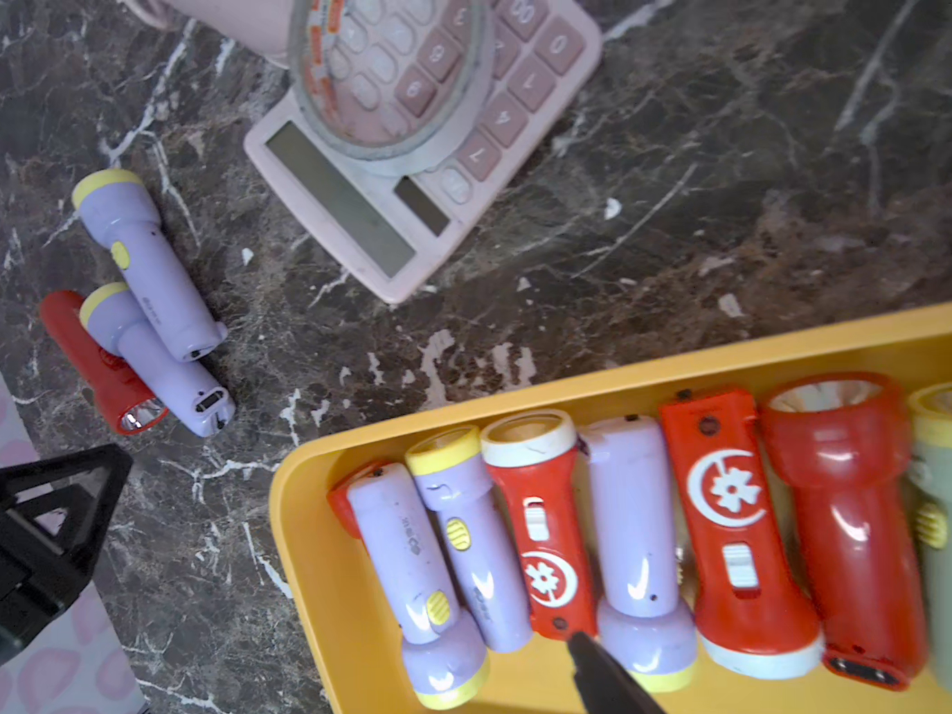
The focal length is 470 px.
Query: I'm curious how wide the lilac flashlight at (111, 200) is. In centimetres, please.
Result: Around 3.6 centimetres.
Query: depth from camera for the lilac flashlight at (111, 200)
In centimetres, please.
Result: Around 30.8 centimetres.
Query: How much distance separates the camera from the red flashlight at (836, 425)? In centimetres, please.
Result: Around 16.9 centimetres.
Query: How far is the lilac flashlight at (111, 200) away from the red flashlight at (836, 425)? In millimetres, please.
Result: Around 404 millimetres.
